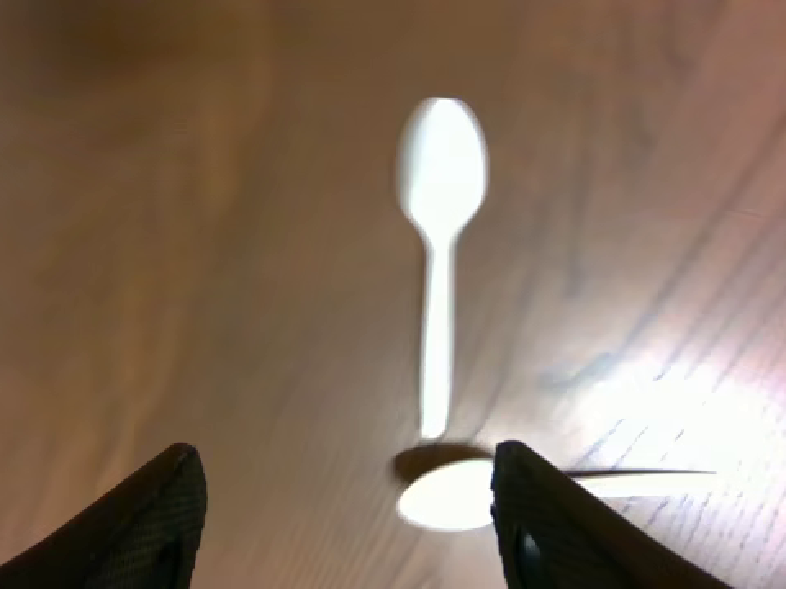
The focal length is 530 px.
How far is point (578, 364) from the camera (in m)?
0.272
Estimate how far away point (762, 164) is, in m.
0.248
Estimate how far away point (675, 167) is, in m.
0.251
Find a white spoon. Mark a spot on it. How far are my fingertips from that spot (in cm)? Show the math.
Where the fingertips would meet: pixel (337, 487), depth ≈ 9.5 cm
White spoon: pixel (444, 146), depth ≈ 25.5 cm
Ahead = object depth − fingertip depth = 25.5 − 9.5 = 16.0 cm
Right of the fingertips ≈ 5.1 cm
Down from the fingertips ≈ -10.5 cm
Distance = √(ahead² + right² + down²) = √(16.0² + 5.1² + (-10.5)²) = 19.8 cm
